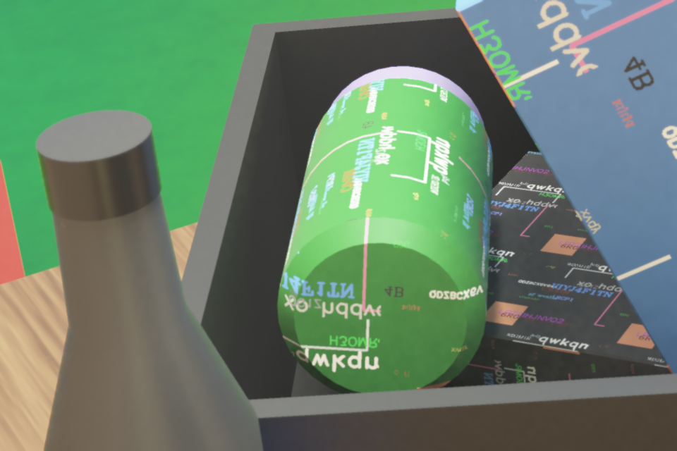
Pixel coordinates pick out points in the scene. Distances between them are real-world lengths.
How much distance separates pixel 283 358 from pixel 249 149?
9.4cm

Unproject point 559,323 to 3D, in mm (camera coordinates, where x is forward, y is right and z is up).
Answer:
(779, 76, -34)

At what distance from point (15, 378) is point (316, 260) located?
255mm

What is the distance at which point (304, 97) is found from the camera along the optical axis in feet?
3.050

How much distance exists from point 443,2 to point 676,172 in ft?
8.299

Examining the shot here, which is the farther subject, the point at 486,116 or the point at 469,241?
the point at 486,116

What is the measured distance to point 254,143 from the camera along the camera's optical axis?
84.5cm

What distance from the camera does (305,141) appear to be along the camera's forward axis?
0.939m

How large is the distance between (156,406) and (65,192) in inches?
2.49

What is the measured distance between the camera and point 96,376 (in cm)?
59.4

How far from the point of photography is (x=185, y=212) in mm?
2701

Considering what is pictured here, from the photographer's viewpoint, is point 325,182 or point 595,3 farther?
point 325,182

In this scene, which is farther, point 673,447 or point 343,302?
point 343,302

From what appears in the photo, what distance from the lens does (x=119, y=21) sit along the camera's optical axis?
128.74 inches

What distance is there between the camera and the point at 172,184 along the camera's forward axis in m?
2.772

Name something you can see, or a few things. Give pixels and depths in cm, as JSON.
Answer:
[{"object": "jar", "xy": [391, 237], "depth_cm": 71.5}]

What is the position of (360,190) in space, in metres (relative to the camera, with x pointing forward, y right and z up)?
(0.738, 0.007, 0.011)

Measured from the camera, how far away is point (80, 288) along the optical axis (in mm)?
587
